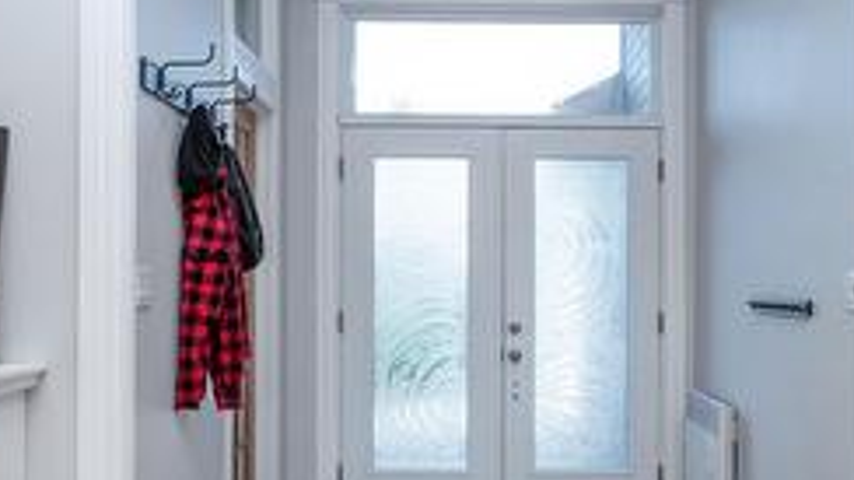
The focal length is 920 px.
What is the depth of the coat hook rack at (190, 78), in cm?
259.3
